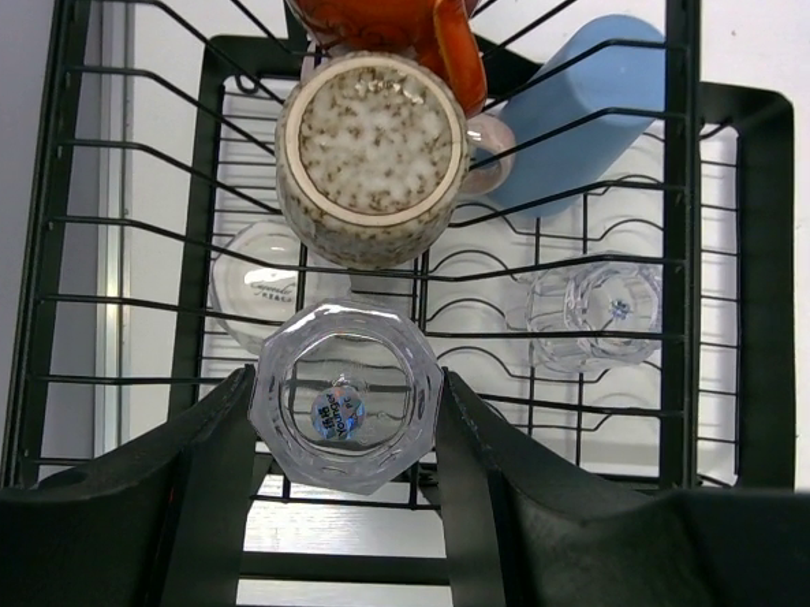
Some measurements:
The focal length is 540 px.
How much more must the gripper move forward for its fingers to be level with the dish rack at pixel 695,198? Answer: That'd be 5.6 cm.
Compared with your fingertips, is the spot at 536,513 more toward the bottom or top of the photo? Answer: The spot at 536,513 is nearer the bottom of the photo than the fingertips.
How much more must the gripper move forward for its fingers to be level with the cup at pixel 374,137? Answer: That'd be 7.7 cm.
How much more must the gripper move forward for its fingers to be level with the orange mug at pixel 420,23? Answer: That'd be 11.0 cm.
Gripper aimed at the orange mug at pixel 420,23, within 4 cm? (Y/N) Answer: N.
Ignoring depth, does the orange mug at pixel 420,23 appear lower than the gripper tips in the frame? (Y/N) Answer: N.
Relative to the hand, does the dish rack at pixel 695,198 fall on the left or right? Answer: Hmm, right.
